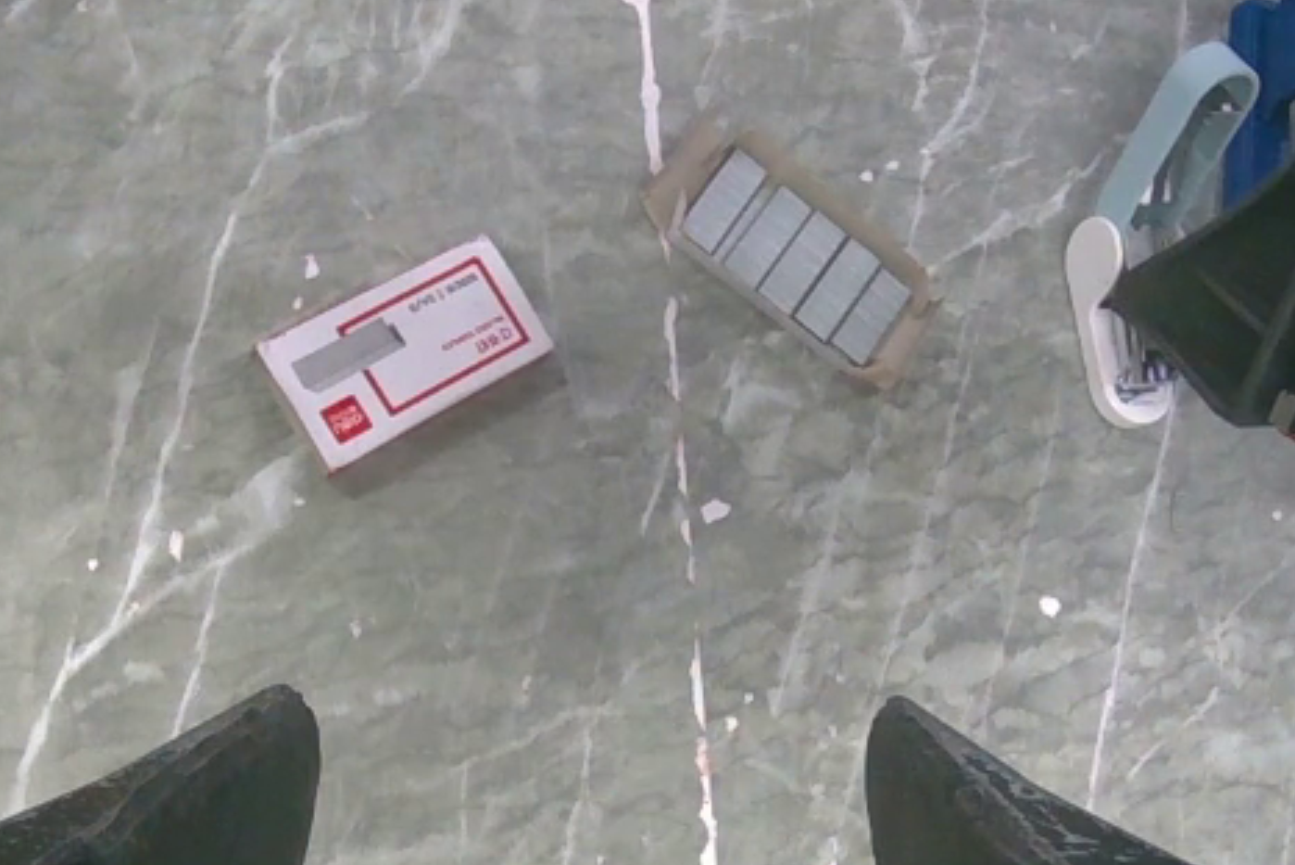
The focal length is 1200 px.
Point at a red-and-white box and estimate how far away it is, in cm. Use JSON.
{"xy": [382, 360], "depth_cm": 30.7}
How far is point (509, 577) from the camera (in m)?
0.324
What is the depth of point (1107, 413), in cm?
38.6
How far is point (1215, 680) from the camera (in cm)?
38.5
